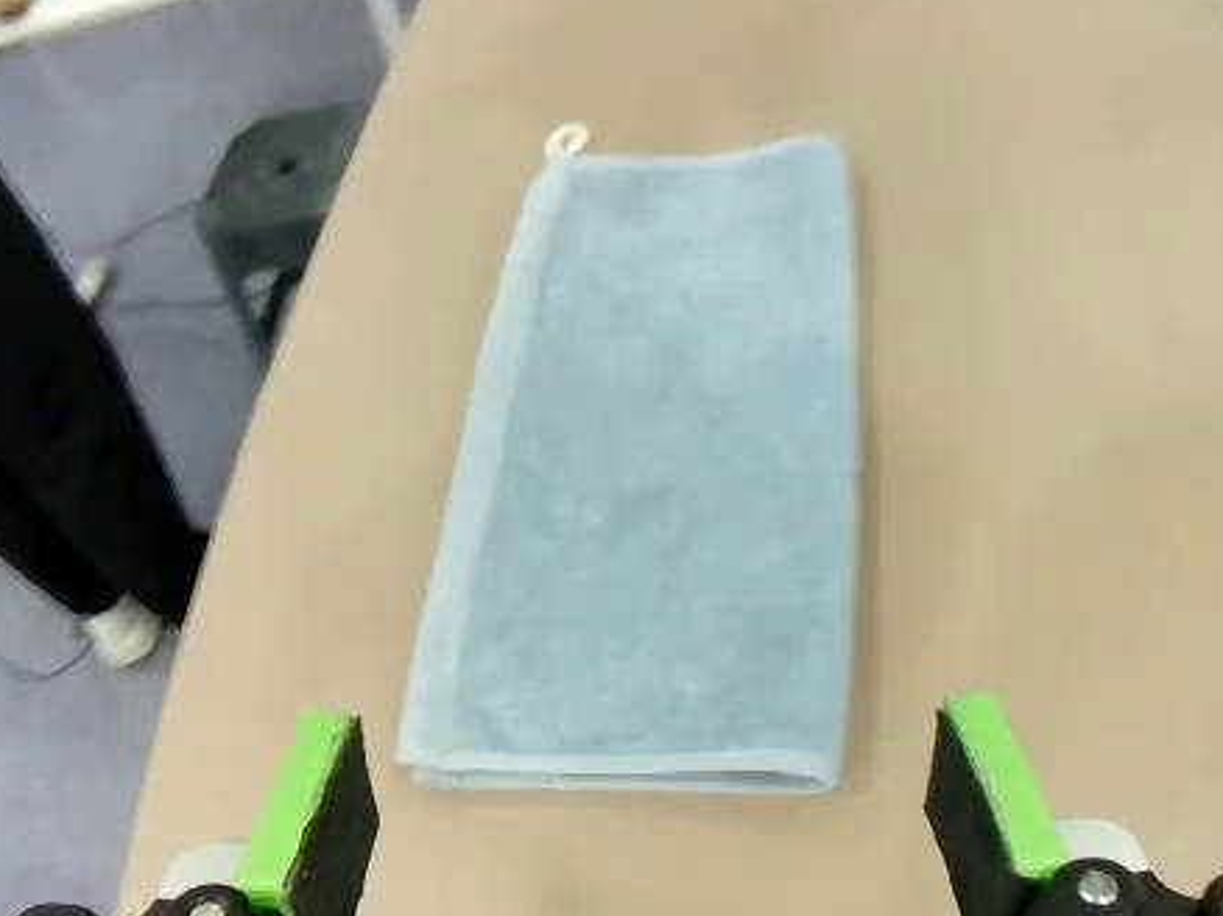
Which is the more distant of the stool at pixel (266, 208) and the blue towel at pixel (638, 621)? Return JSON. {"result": "stool"}
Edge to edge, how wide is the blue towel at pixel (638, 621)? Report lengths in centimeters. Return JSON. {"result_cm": 18.0}
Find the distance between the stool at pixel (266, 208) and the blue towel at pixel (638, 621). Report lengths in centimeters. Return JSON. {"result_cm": 116.2}
